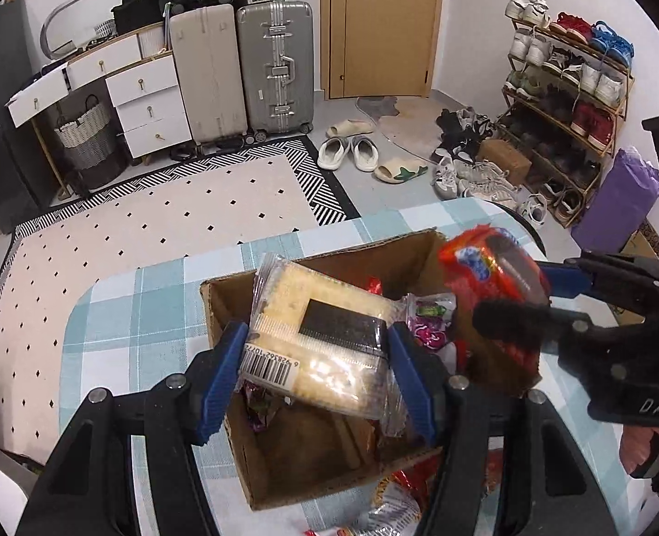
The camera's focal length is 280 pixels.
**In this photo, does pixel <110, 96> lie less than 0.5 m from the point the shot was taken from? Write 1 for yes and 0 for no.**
0

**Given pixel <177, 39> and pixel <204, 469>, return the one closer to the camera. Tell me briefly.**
Pixel <204, 469>, I think.

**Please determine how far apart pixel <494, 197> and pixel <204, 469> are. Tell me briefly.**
Around 1.516 m, point to point.

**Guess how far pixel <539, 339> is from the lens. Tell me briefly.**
Its depth is about 0.081 m.

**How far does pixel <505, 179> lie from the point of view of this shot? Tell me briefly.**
Depth: 1.301 m.

